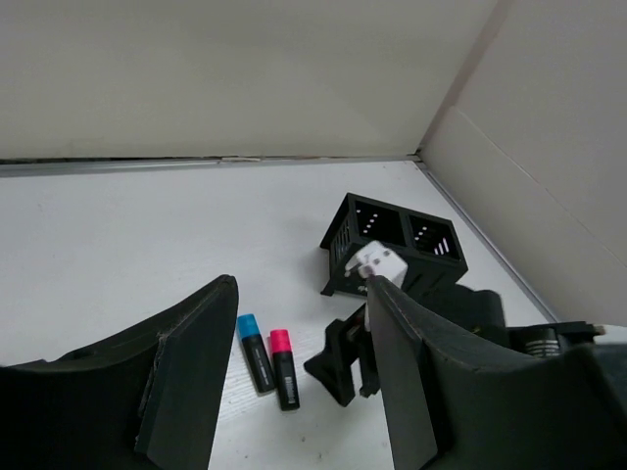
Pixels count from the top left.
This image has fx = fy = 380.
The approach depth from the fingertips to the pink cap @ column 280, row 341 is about 13.6 centimeters.
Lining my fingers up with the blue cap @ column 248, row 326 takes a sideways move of 8.4 centimeters to the left.
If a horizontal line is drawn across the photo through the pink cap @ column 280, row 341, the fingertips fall above it.
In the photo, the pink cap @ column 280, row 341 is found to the left of the gripper.
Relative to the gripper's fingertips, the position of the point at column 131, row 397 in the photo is lower.
